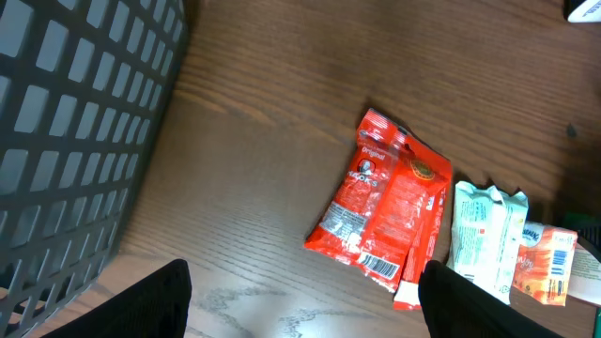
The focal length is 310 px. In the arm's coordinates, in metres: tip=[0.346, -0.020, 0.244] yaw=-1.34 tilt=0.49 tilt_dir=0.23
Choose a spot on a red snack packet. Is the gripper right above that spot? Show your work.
Red snack packet: at (399, 173)
Spot straight below the gripper: (300, 205)
Gap right in the image ≈ 0.100 m
Gap up in the image ≈ 0.038 m
Image right, in the arm's axes = (cos(yaw), sin(yaw)) = (cos(-1.34), sin(-1.34)) = (0.229, -0.973)
Image up, in the arm's axes = (-sin(yaw), cos(yaw)) = (0.973, 0.229)
Move = gap right * image right + gap up * image up = 0.100 * (0.229, -0.973) + 0.038 * (0.973, 0.229) = (0.060, -0.089) m
Target = tip + move = (0.346, -0.020) + (0.060, -0.089) = (0.406, -0.109) m
Length of the move = sqrt(0.060^2 + (-0.089)^2) = 0.107 m
Lined up (within 0.02 m)? 0.107 >= 0.02, so no
